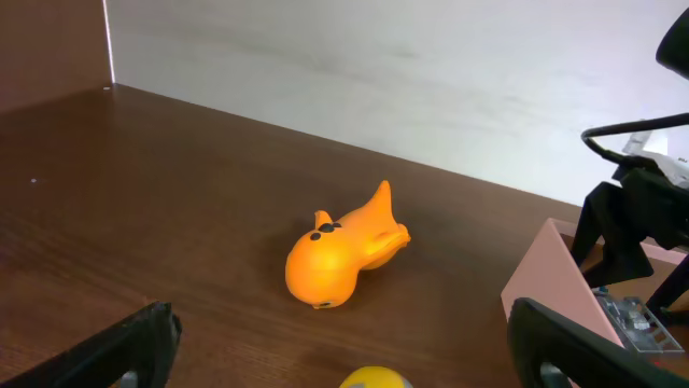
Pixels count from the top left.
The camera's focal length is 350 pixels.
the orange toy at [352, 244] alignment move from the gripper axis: Right 0.2 in and down 3.8 in.
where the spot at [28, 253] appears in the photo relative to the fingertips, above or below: Above.
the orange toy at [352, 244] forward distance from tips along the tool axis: 7.1 in.
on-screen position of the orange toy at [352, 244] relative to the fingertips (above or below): Above.
